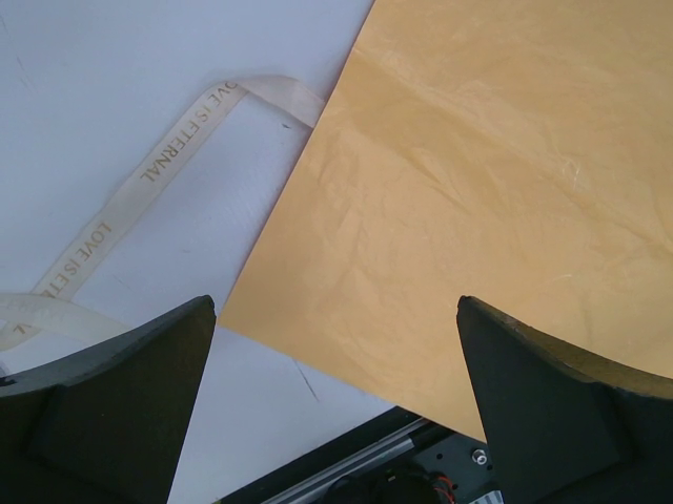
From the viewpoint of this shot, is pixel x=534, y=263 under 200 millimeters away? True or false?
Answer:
false
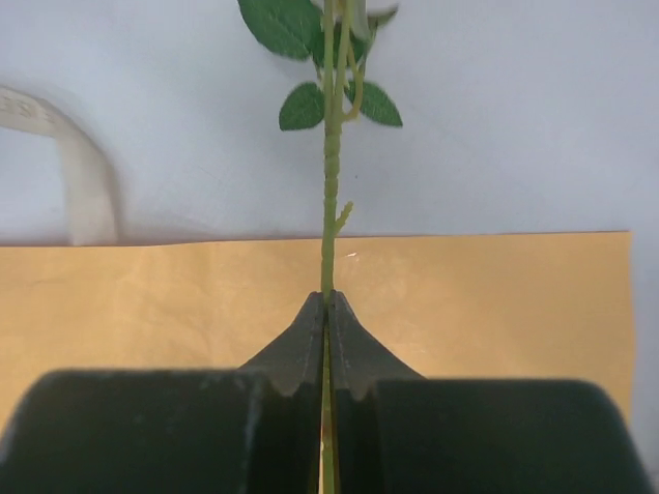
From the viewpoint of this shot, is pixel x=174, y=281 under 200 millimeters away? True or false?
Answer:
false
